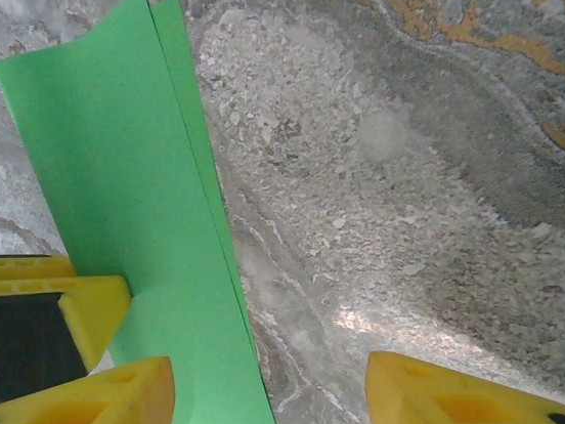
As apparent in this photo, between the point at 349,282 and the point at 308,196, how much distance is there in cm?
2.7

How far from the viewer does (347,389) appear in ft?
0.42

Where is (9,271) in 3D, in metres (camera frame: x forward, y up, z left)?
(0.173, -0.027, 0.122)

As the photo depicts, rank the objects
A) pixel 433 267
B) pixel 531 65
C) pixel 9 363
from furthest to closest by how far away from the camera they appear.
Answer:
pixel 9 363 > pixel 433 267 > pixel 531 65

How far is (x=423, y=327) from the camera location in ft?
0.35

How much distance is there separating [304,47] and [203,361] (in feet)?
0.44

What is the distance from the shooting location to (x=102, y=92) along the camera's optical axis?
0.502ft

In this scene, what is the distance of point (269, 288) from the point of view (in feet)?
0.45

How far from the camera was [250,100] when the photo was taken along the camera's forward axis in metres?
0.12

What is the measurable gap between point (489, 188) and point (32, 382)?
16.2 cm

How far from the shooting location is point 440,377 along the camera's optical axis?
76 mm

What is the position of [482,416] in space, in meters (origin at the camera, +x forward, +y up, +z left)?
(0.071, -0.036, -0.035)

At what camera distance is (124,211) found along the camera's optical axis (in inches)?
6.60

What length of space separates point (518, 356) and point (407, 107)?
0.06 m

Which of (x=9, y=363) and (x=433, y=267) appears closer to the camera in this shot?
(x=433, y=267)

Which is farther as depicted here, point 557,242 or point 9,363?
point 9,363

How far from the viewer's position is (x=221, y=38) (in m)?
0.12

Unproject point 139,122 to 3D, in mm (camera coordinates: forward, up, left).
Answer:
(148, 33, 53)

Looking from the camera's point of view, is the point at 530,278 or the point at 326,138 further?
the point at 326,138

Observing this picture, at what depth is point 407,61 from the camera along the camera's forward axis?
9.0cm

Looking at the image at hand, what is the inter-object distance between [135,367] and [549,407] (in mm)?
76

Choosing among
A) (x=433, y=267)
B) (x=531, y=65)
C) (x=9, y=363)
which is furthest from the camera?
(x=9, y=363)

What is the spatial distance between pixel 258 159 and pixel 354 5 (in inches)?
1.94
